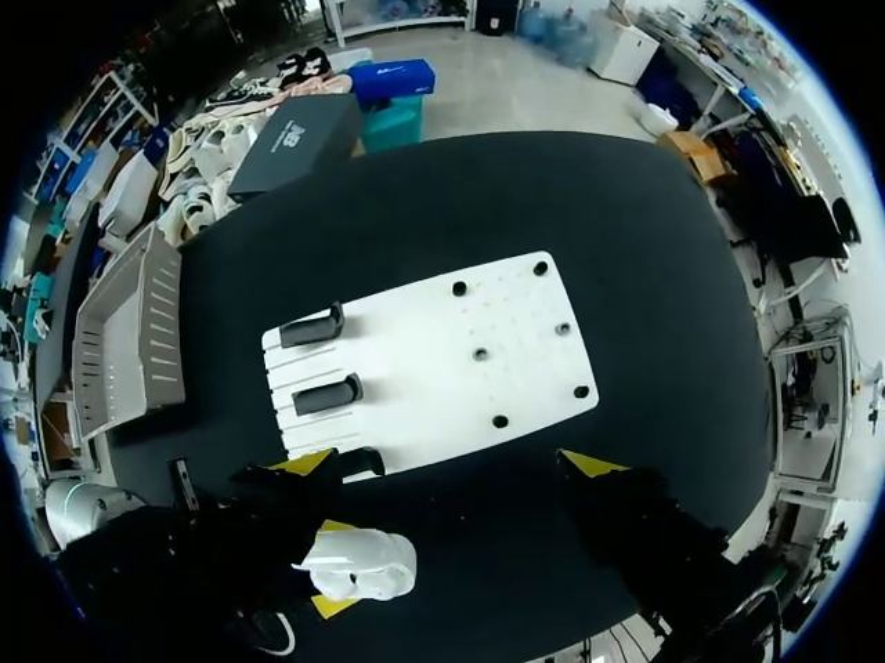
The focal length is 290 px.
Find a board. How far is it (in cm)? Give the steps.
Position in the image: (457, 346)
Edges: (402, 285), (453, 458)
Span in pixels = sqrt((453 - 402)**2 + (458 - 285)**2) = 180 px
Physical span ~ 16.0 cm
Distance from the camera = focal length * physical span / span in pixels = 290 * 16.0 / 180 = 25.8 cm
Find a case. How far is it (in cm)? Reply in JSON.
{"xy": [361, 564], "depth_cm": 8.7}
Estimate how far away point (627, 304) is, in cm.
27.0
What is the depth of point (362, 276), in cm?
26.8
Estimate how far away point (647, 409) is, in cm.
25.5
